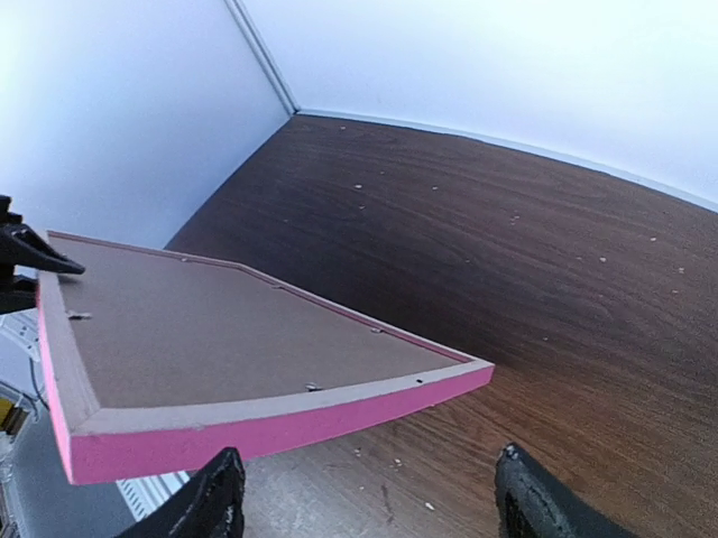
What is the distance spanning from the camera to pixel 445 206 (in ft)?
1.83

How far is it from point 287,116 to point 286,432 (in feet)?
3.17

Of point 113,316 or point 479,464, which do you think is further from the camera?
point 479,464

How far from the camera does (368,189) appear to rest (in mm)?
641

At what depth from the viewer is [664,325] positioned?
34.3 cm

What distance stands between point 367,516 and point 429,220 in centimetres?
40.5

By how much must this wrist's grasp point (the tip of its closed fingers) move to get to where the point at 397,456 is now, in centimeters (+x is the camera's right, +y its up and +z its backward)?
(3.4, -15.0, -28.3)

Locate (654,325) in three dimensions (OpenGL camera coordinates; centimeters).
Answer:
(33.6, -6.8, -34.8)

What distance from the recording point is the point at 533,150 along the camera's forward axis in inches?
22.36

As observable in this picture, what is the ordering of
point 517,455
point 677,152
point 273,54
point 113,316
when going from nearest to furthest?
point 517,455 < point 113,316 < point 677,152 < point 273,54

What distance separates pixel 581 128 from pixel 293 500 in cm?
64.8

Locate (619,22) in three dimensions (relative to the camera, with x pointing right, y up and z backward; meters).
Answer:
(0.318, 0.304, -0.330)

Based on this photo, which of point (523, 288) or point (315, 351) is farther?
point (523, 288)

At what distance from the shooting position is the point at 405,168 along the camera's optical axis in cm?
64.3

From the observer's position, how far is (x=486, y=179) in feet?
1.85

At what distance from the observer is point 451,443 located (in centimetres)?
36.5

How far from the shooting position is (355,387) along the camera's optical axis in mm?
198

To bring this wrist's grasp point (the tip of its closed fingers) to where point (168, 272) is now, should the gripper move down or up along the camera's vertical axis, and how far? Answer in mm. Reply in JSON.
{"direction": "up", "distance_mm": 48}

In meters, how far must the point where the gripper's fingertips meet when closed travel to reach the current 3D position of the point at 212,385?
0.10

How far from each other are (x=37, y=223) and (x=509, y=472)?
856 millimetres

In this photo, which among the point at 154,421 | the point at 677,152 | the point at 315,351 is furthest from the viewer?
the point at 677,152

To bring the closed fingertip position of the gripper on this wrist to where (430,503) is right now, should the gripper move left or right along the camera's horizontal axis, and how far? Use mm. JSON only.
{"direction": "right", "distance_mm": 66}

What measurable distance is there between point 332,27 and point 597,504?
85.0cm

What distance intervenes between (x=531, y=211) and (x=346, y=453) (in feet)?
1.32

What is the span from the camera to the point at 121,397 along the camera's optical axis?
11.6cm

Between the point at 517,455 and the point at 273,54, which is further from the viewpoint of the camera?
the point at 273,54

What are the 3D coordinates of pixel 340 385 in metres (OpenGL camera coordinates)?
(-0.013, -0.066, -0.205)
